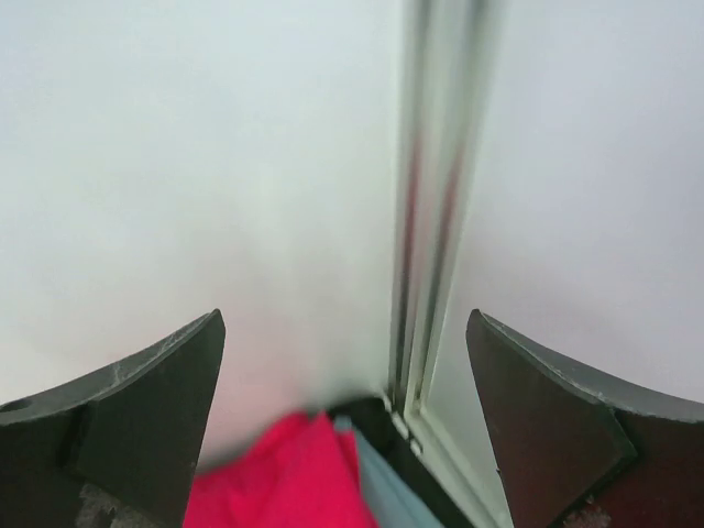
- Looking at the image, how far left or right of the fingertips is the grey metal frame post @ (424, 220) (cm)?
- 5 cm right
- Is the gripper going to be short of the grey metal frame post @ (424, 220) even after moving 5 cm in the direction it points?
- Yes
